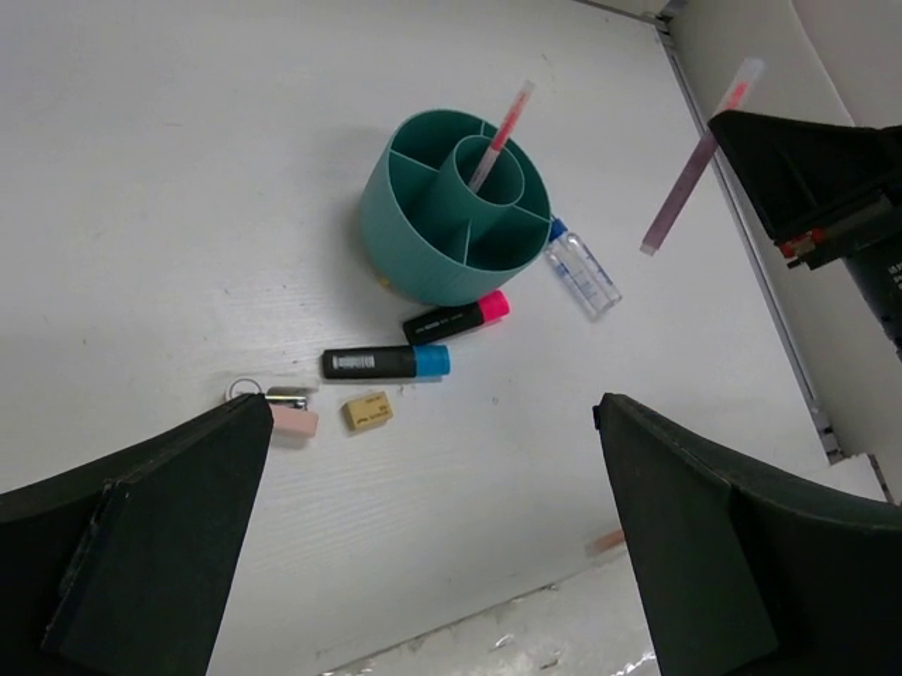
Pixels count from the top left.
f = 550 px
I need to center on the teal organizer at pixel (461, 254). Shift left or right?
Right
How far ahead of the fingertips is the marker at pixel (443, 323), measured along the gripper's pointing direction in meters?
0.232 meters
How far does the hand have to reach forward to get level with the teal organizer at pixel (461, 254) in meters?
0.232 meters
